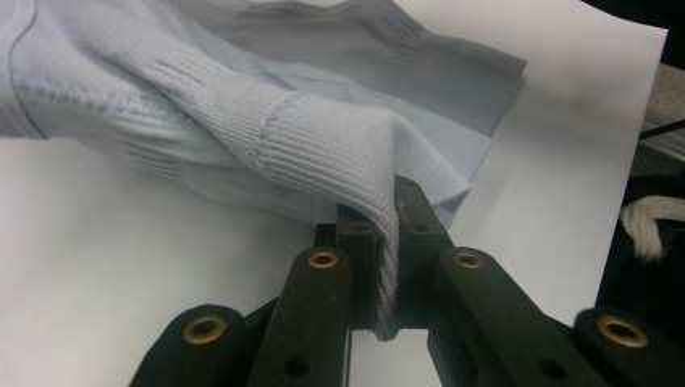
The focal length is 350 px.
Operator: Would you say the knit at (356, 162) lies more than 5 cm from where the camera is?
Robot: Yes
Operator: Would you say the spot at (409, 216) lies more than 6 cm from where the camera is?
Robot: Yes
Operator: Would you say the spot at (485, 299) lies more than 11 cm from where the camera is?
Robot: No
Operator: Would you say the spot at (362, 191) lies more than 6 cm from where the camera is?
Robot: Yes
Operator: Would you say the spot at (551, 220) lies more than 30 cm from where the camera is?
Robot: No
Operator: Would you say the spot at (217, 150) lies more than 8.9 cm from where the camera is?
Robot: Yes
